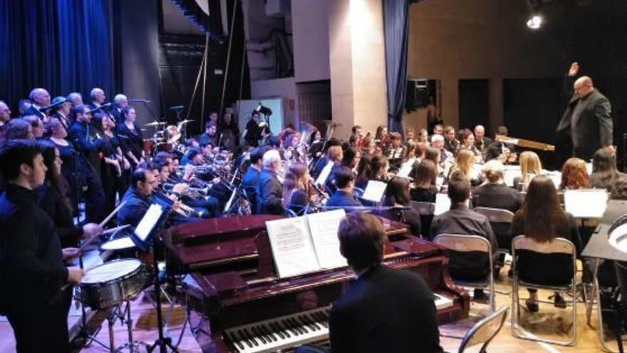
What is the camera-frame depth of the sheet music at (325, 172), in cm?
630.3
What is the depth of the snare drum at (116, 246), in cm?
399.6
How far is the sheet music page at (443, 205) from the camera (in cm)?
516.4
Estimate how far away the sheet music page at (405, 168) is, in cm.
669.5
